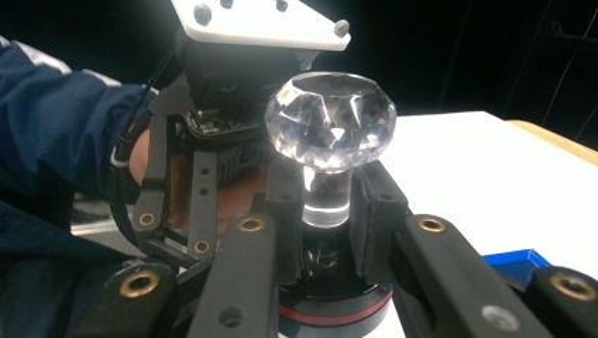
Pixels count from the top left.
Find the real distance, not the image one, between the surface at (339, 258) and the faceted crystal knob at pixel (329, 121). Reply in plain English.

Roughly 4.4 cm.

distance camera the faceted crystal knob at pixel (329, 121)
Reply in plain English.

7.7 cm, roughly.

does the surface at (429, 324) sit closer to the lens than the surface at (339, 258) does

yes

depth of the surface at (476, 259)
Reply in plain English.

It's roughly 6.0 cm from the lens.

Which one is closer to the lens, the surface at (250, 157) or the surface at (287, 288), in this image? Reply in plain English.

The closer one is the surface at (287, 288).

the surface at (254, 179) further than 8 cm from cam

yes

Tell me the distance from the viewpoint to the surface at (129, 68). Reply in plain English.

About 96.6 cm from the camera.

